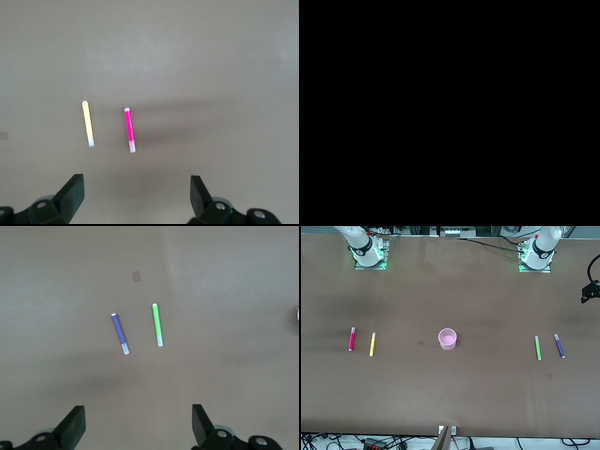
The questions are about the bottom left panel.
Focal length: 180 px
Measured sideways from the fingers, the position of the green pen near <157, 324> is 0.032 m to the right.
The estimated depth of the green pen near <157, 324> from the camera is 0.559 m.
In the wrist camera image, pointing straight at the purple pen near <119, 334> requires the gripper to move up.
